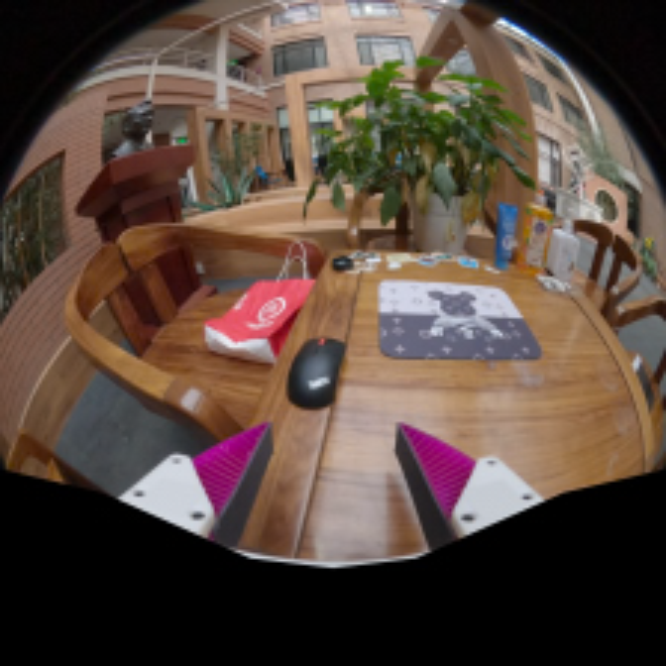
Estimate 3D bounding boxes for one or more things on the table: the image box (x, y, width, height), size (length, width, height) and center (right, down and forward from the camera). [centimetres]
black computer mouse: [288, 339, 57, 71]; [8.9, 5.0, 2.7]; [-1.8, 4.4, 29.0] cm

